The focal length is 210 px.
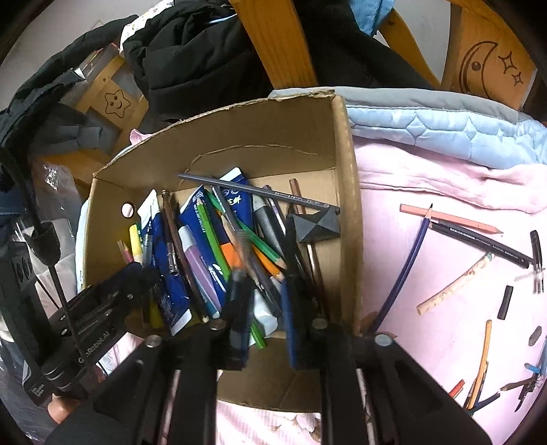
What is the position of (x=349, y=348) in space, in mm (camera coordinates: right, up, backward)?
(32, -46, -67)

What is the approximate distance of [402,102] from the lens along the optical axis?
0.12m

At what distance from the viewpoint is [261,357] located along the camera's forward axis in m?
0.15

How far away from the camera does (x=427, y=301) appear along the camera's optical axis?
152 mm

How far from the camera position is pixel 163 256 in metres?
0.20

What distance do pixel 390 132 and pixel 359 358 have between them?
0.17 meters

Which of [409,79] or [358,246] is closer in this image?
[358,246]

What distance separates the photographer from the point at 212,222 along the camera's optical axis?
0.19 metres

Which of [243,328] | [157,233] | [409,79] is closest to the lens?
[243,328]

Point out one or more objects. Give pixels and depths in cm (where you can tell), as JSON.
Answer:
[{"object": "quilted blue blanket", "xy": [444, 127]}, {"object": "open cardboard box", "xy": [345, 212]}, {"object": "pink cloth", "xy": [427, 178], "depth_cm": 15.2}]

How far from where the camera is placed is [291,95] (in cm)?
10.9

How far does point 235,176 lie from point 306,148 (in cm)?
8.0

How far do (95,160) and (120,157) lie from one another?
0.38m

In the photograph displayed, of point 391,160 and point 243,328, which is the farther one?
point 391,160

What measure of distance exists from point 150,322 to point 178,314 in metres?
0.06

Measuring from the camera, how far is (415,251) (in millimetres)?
161

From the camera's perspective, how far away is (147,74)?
147mm

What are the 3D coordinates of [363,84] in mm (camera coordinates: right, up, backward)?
(98, 148, -160)
